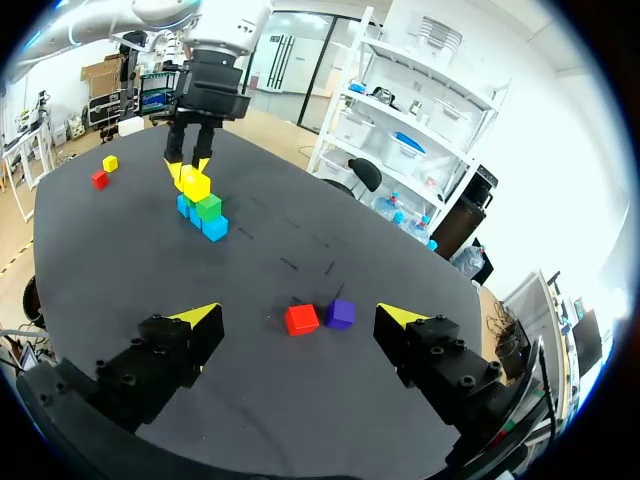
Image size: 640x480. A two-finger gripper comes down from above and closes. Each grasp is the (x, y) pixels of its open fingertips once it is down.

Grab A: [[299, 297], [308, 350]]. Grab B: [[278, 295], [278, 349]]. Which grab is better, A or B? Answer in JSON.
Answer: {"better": "A", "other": "slips"}

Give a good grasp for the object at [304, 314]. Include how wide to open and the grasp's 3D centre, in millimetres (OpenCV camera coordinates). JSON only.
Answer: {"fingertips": [[275, 326], [320, 319]], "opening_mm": 62, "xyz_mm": [-9, 116, 253]}

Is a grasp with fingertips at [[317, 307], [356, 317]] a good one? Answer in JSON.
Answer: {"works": true}

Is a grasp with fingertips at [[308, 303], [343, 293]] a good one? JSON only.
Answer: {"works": false, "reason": "slips"}

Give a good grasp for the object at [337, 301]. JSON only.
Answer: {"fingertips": [[331, 295], [332, 340]]}

